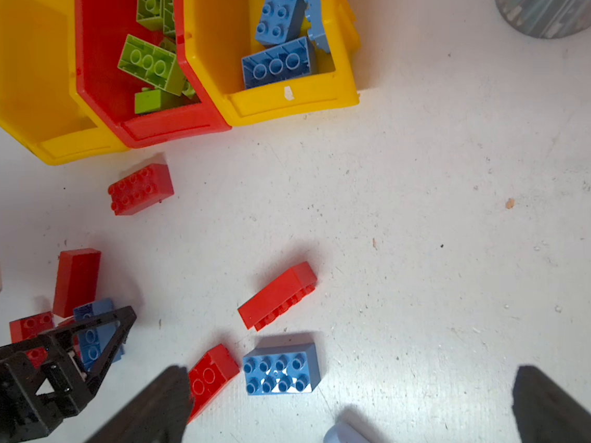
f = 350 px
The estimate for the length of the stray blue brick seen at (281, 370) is 7 cm.
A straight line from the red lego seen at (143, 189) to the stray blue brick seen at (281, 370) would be 22 cm long.
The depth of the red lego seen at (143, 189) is 36 cm.
